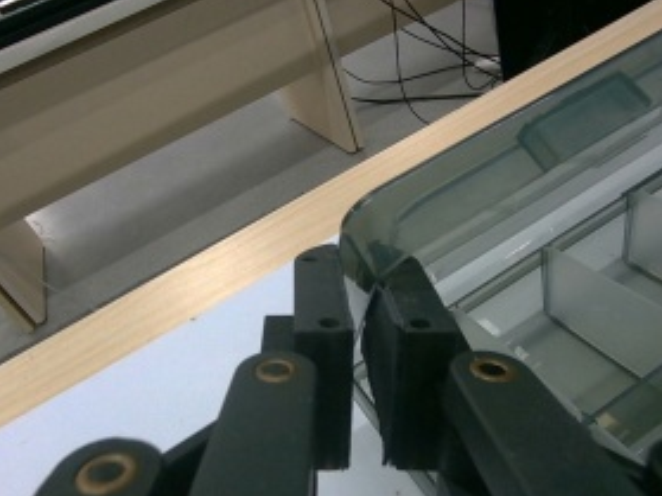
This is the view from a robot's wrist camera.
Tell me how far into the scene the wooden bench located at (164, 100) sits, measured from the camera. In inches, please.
About 56.6 inches
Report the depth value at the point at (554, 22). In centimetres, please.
About 132.9 centimetres
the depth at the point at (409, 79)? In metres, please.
About 2.118 metres
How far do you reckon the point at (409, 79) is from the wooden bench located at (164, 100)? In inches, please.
About 42.4 inches
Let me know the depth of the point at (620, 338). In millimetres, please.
About 200 millimetres
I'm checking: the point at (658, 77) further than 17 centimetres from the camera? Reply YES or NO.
NO
